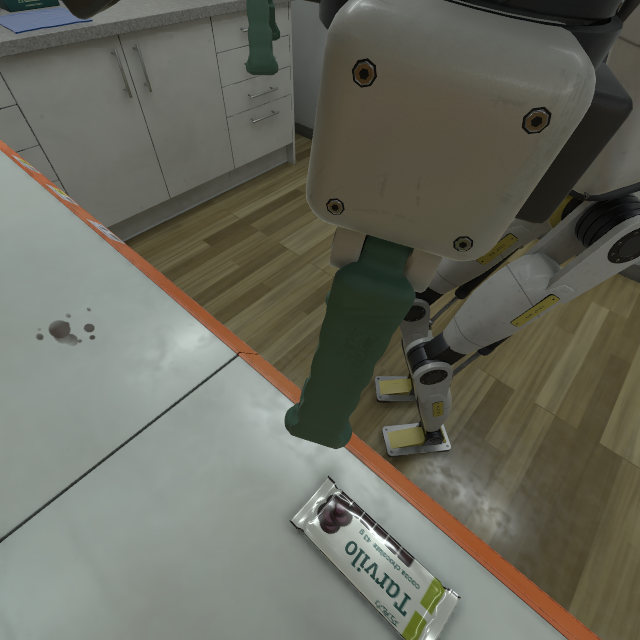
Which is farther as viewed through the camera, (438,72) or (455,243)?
(455,243)

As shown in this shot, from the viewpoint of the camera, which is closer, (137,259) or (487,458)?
(137,259)

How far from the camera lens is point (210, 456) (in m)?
0.341

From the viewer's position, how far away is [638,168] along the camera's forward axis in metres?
0.457

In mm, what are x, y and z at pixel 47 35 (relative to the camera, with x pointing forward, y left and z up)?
(1252, 925, 966)

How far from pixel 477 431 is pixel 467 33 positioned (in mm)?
1454

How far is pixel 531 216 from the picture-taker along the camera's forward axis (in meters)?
0.109

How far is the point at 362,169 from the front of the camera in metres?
0.076

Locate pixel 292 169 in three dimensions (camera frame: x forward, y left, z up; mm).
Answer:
(2500, 186, 1020)

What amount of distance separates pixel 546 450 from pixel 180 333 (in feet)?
4.462

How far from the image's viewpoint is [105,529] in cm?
30.1

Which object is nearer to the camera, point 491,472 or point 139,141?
point 491,472

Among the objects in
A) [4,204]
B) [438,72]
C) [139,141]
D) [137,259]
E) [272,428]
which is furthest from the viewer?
[139,141]

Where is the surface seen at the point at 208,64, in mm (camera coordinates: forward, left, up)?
(1748, 529, 1211)

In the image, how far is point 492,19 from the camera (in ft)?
0.205

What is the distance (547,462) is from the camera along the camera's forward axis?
1.265 meters

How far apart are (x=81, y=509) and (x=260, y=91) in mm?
2243

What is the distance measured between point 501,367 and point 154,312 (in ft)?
4.705

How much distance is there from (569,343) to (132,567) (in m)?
1.799

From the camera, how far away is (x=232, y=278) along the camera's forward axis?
71.17 inches

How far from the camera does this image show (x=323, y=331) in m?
0.121

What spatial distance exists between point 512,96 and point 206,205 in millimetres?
2348

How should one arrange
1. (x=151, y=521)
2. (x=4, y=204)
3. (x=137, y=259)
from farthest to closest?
(x=4, y=204) > (x=137, y=259) > (x=151, y=521)
